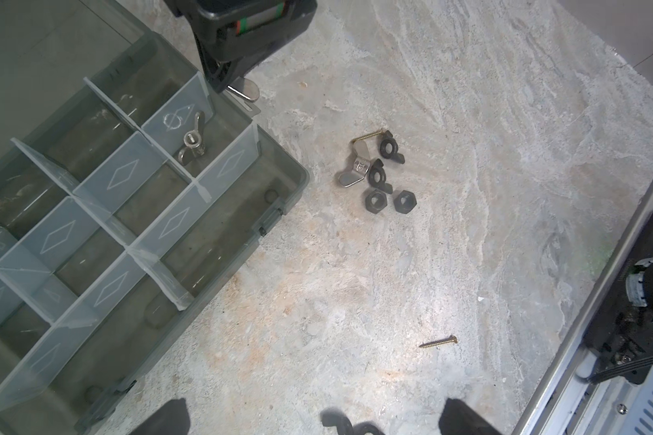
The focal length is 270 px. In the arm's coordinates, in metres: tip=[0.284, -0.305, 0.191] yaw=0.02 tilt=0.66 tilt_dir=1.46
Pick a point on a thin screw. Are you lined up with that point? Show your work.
Thin screw: pixel (453, 338)
Spot straight below the gripper: (293, 348)
Gap right in the picture ≈ 0.171 m
Gap up in the picture ≈ 0.008 m
Picture right, in the arm's axes = (cos(yaw), sin(yaw)) = (cos(0.02), sin(0.02)) = (1.000, 0.020)
Picture up, in the arm's axes = (-sin(yaw), cos(yaw)) = (-0.020, 1.000)
Move = gap right × picture right + gap up × picture up = 0.171 × (1.000, 0.020) + 0.008 × (-0.020, 1.000) = (0.171, 0.011) m
Goal = tip + move = (0.284, -0.305) + (0.171, 0.011) = (0.455, -0.294) m
Distance to move = √(0.171² + 0.011²) = 0.171 m
Lined up (within 0.02 m)? 0.171 ≥ 0.02, so no
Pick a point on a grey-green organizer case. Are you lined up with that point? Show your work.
Grey-green organizer case: pixel (95, 239)
Spot straight below the gripper: (293, 348)
Gap right in the picture ≈ -0.196 m
Gap up in the picture ≈ 0.101 m
Picture right, in the arm's axes = (cos(yaw), sin(yaw)) = (cos(0.02), sin(0.02)) = (1.000, 0.020)
Picture up, in the arm's axes = (-sin(yaw), cos(yaw)) = (-0.020, 1.000)
Move = gap right × picture right + gap up × picture up = -0.196 × (1.000, 0.020) + 0.101 × (-0.020, 1.000) = (-0.198, 0.097) m
Goal = tip + move = (0.284, -0.305) + (-0.198, 0.097) = (0.086, -0.208) m
Distance to move = √((-0.198)² + 0.097²) = 0.220 m
Lined up (within 0.02 m)? 0.220 ≥ 0.02, so no
